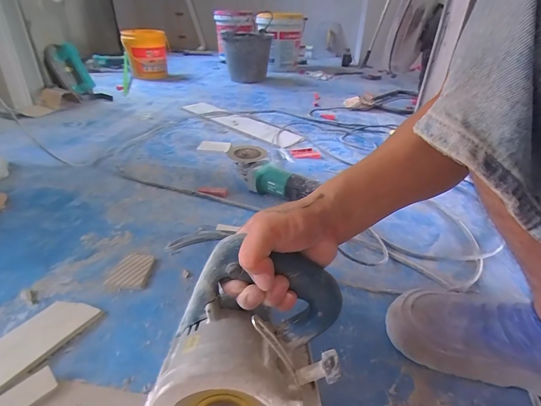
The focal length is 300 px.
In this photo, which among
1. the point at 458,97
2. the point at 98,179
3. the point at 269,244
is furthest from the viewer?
the point at 98,179

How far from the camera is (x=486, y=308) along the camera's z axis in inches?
14.98

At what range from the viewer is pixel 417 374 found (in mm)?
388

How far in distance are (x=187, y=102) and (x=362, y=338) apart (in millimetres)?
1183

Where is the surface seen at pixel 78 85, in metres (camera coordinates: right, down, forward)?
(-0.780, -0.480, 1.239)

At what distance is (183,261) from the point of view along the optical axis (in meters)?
0.542

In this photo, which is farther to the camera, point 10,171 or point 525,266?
point 10,171

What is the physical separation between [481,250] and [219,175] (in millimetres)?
613

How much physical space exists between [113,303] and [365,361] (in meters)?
0.374

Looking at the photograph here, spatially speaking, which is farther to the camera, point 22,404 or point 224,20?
point 224,20

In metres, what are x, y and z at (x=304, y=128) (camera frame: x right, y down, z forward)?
(0.123, -0.271, 1.107)

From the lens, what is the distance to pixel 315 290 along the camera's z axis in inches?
11.12

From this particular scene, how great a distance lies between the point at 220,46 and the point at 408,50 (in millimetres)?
1402

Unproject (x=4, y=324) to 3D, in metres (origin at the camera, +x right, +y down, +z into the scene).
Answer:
(-0.375, 0.171, 0.428)

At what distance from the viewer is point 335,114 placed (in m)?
1.248

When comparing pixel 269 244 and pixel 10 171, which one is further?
pixel 10 171

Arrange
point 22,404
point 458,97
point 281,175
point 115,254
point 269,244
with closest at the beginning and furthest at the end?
1. point 458,97
2. point 269,244
3. point 22,404
4. point 115,254
5. point 281,175

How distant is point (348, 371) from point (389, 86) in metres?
1.668

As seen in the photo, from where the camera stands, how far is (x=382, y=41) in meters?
2.131

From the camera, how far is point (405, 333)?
0.389 m

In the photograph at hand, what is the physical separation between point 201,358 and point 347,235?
174mm

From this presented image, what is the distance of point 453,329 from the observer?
368 millimetres

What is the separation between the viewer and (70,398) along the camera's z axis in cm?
34.9
